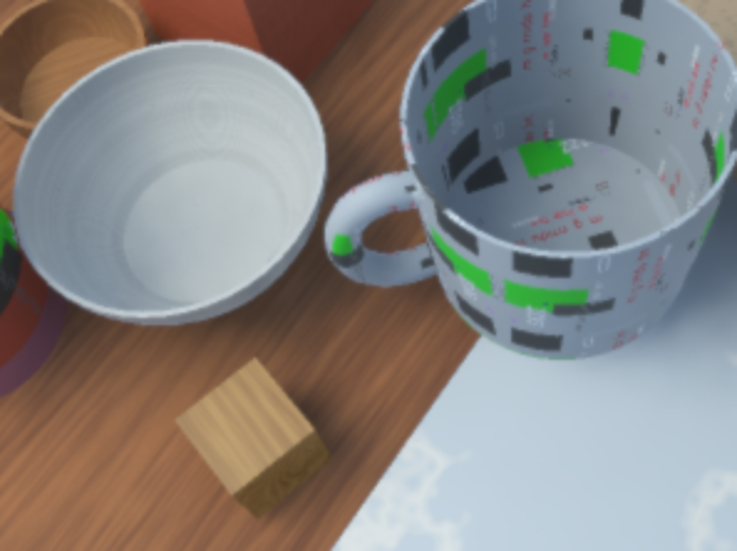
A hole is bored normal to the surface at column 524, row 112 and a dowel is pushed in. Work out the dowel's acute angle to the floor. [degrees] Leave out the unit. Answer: 3
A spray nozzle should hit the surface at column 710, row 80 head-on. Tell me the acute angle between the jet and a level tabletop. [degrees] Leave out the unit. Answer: 1
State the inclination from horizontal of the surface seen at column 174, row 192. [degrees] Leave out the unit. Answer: 0
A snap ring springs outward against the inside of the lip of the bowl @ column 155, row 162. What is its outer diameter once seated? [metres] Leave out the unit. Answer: 0.09
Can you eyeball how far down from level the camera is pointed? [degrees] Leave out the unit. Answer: 62
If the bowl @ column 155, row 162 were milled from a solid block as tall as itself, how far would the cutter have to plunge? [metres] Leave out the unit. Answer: 0.04
